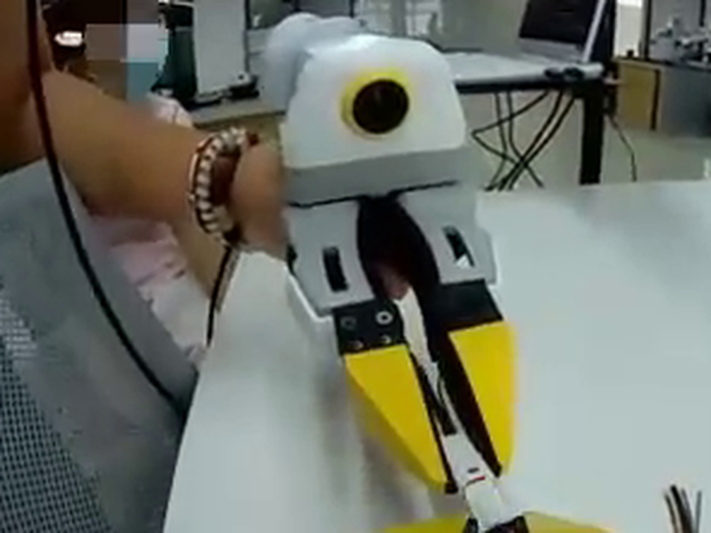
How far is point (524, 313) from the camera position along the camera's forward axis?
0.34 m

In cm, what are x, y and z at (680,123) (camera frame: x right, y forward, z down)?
(291.7, 386.8, -140.1)

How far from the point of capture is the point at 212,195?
277 mm

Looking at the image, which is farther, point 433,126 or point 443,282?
point 433,126

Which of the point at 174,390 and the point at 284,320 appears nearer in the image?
the point at 174,390

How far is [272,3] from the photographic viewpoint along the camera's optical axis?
5393mm

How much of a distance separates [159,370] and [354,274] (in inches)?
7.01

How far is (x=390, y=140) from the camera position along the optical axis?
0.20 m

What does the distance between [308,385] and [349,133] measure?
0.17 metres

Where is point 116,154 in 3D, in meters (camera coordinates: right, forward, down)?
(-0.169, 0.320, -0.077)

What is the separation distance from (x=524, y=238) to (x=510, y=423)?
35.0cm

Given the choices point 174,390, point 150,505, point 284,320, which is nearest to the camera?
point 150,505

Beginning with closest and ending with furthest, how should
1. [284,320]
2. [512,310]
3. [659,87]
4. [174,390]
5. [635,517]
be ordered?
[635,517] < [174,390] < [512,310] < [284,320] < [659,87]

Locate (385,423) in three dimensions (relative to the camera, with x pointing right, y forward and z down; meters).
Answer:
(0.008, 0.144, 0.046)

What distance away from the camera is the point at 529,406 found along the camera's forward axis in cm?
25.8

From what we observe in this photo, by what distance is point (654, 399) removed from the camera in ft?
0.79

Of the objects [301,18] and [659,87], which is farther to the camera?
[659,87]

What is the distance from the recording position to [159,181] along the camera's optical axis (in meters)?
0.31

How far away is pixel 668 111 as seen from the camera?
12.640ft

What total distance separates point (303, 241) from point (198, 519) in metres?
0.14

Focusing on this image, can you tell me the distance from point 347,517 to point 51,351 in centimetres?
16.9

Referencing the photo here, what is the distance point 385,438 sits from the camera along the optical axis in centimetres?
14.5

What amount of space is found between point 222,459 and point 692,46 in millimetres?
5514
